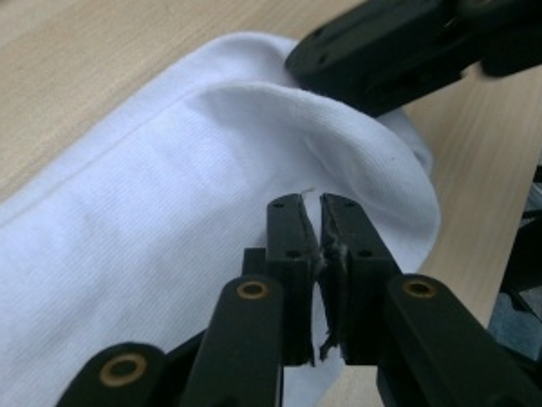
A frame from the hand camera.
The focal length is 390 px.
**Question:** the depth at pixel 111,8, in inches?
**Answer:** 5.3 in

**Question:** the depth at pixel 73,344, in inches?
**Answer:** 3.5 in

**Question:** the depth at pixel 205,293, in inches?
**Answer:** 3.8 in

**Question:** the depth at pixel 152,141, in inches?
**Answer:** 3.8 in

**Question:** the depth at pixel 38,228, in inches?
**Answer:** 4.1 in

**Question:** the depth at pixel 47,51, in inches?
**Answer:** 4.8 in

